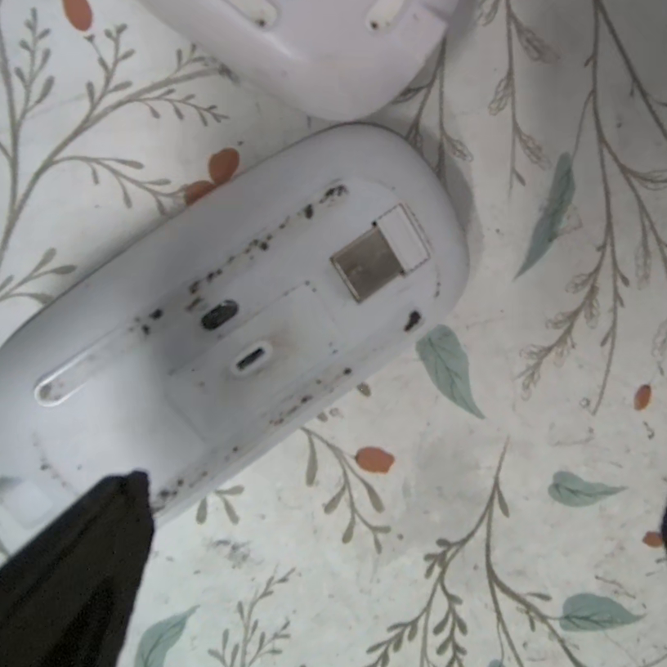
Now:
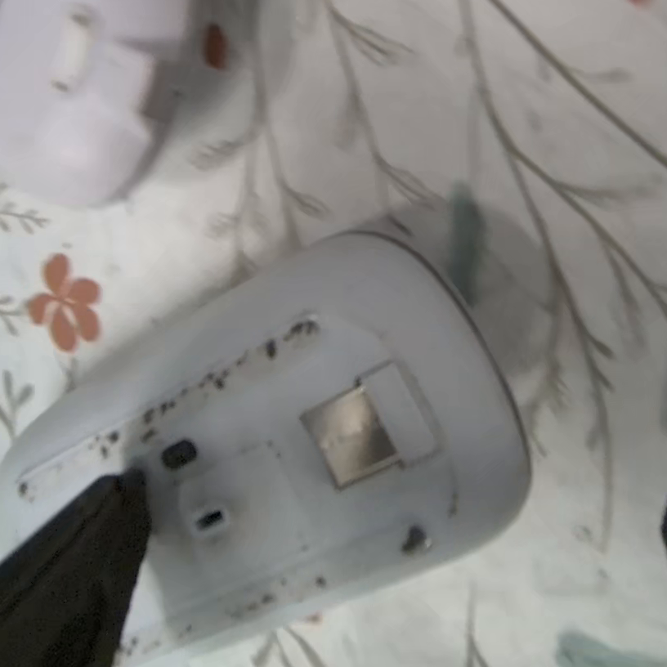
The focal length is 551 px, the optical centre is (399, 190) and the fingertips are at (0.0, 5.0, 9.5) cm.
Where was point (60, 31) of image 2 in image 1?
out of view
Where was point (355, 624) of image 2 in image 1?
[414, 472]
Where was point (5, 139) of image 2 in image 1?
[312, 52]
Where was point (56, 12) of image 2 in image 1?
out of view
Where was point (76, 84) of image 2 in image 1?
[386, 27]
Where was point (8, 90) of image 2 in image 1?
[324, 14]
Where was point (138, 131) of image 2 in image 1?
[412, 74]
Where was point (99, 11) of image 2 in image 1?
out of view
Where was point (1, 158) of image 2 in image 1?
[298, 67]
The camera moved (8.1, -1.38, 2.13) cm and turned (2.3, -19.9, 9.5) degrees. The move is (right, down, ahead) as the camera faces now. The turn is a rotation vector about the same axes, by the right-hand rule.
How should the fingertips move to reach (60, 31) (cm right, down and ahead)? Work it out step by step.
In image 1: out of view, so can't triangulate
Depth by eye ≈ 8.5 cm
Right of the camera ≈ -5.3 cm
Down from the camera ≈ -2.3 cm
From the fingertips = (right, down, depth) - fingertips = (-5.3, -2.3, 8.5) - (0.0, 5.0, 9.5) = (-5.3, -7.3, -1.0) cm
Would closing now pinch that exact spot? no
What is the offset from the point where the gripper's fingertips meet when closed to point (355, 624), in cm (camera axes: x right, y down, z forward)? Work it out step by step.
In image 1: (414, 472)
Lens distortion: small
With the camera's turn undone = (414, 472) rotated by (-2.3, 19.9, -9.5) degrees = (674, 504)
Parallax in x = 674 - 355 = 319 px
Pixels from centre = 674 - 399 = 275 px
Depth = (focal length × move right - pixels from centre × move ahead) / parallax = (551 × 8.1 - 275 × 2.13) / 319 = (4463.1 - 585.75) / 319 = 3877.35 / 319 = 12.2 cm
Right of the camera ≈ -1.0 cm
Down from the camera ≈ 9.0 cm
From the fingertips = (right, down, depth) - fingertips = (-1.0, 9.0, 12.2) - (0.0, 5.0, 9.5) = (-1.0, 4.0, 2.7) cm
Would closing now pinch that exact spot? no
